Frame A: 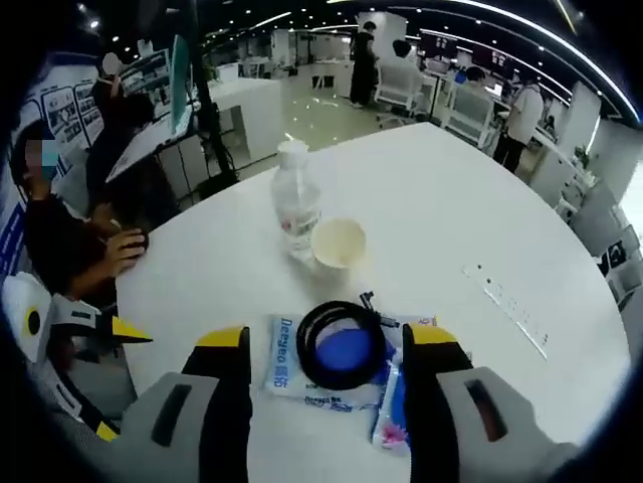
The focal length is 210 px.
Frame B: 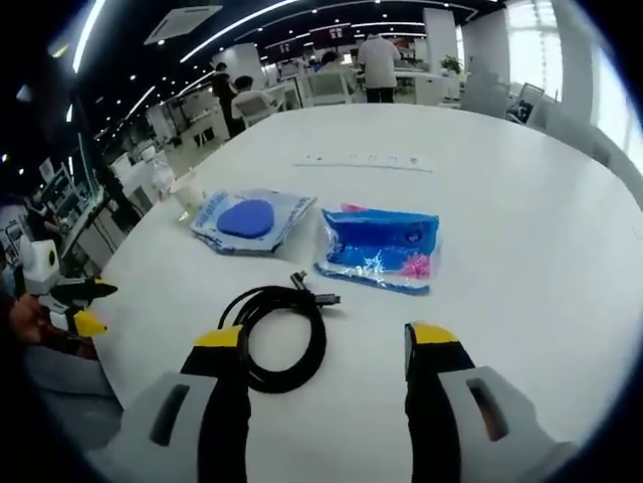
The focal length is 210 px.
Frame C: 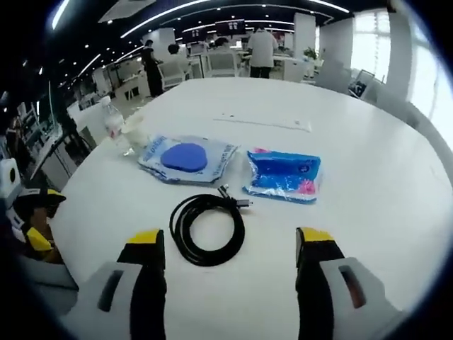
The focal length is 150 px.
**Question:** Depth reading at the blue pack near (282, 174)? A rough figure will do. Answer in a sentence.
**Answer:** The camera depth at the blue pack near (282, 174) is 251 millimeters.

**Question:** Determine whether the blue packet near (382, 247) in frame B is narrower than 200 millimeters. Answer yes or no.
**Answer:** yes

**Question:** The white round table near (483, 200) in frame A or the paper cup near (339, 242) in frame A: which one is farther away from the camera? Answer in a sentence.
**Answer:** Of the pair the white round table near (483, 200) in frame A and the paper cup near (339, 242) in frame A, the one farther out is the white round table.

